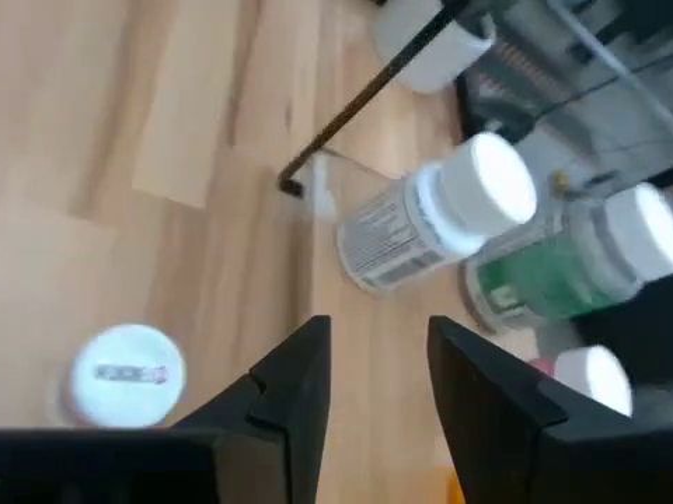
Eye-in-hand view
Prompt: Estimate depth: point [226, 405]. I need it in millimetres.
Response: Around 63 millimetres.

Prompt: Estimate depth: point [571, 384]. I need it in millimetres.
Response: Around 212 millimetres.

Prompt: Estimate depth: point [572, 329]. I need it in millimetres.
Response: Around 1999 millimetres.

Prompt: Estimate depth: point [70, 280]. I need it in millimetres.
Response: Around 207 millimetres.

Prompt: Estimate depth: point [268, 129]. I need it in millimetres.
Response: Around 314 millimetres.

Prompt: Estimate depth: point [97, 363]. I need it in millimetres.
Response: Around 142 millimetres.

